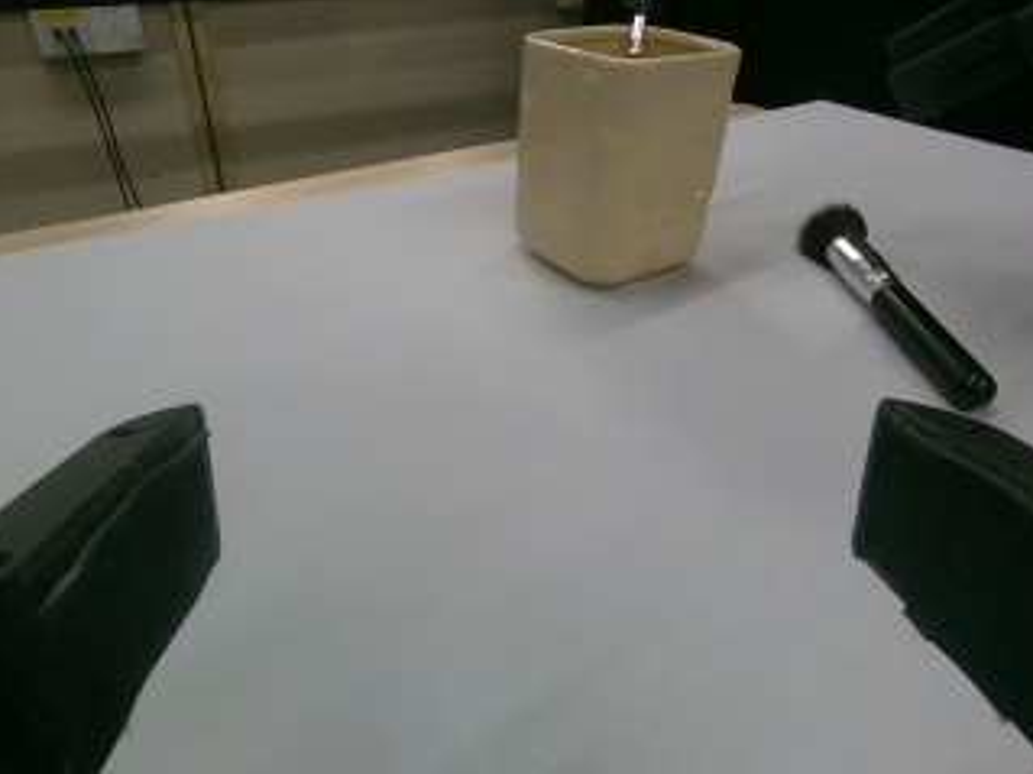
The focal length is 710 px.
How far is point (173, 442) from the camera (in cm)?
8.1
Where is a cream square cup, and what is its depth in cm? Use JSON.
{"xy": [620, 118], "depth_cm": 30.1}
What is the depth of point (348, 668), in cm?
18.5
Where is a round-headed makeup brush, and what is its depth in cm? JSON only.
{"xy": [837, 247], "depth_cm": 36.7}
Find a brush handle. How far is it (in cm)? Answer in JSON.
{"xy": [937, 351], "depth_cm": 28.8}
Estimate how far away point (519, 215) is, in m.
0.375
